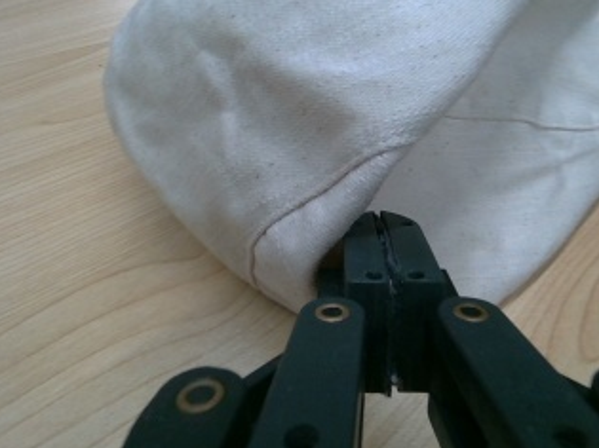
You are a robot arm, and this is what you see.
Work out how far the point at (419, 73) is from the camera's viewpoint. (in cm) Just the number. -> 7.9
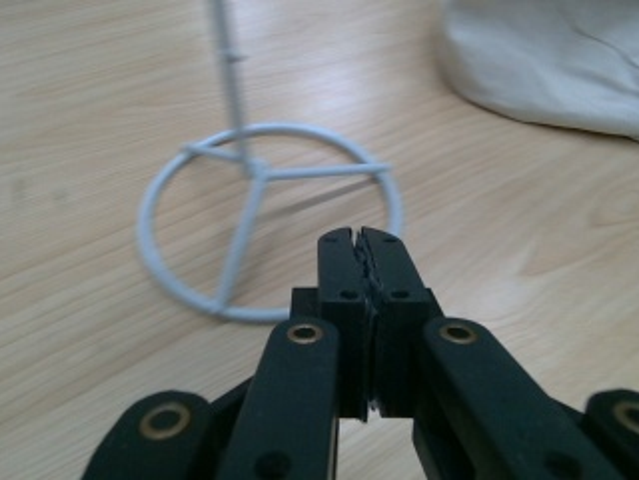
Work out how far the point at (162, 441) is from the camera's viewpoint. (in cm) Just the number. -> 5.4
